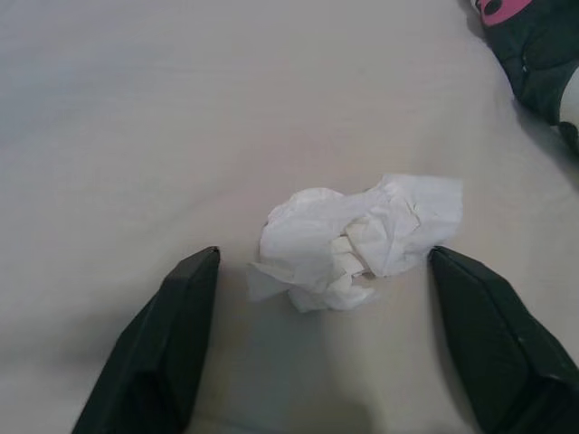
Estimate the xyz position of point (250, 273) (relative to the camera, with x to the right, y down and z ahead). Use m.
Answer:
(-0.011, 0.016, 0.102)

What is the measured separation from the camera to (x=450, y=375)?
9.1 centimetres

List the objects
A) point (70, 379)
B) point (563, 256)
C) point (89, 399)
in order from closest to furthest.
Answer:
point (89, 399) < point (70, 379) < point (563, 256)

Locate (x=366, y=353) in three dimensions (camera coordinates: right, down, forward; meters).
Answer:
(0.019, 0.035, 0.094)

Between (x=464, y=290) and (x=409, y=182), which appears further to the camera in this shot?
(x=409, y=182)

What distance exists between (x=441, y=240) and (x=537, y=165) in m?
0.054

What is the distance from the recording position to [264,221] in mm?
109

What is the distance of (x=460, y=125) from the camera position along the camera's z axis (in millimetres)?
140

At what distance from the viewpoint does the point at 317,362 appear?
0.303 ft

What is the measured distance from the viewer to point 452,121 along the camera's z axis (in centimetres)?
14.1

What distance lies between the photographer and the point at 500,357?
71mm

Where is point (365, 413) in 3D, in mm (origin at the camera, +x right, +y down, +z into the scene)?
(17, 46, 85)

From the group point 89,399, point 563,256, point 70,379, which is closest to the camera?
point 89,399

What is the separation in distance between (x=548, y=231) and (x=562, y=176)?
29 mm

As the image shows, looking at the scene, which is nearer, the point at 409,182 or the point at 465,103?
the point at 409,182

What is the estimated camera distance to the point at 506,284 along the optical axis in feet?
0.258

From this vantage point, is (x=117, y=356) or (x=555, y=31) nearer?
(x=117, y=356)

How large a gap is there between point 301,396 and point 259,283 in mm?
30

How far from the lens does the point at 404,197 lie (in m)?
0.108

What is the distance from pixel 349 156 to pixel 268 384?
0.073 m

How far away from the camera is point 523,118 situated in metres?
0.146

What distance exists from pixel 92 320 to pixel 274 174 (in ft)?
0.211

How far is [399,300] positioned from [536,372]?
41mm
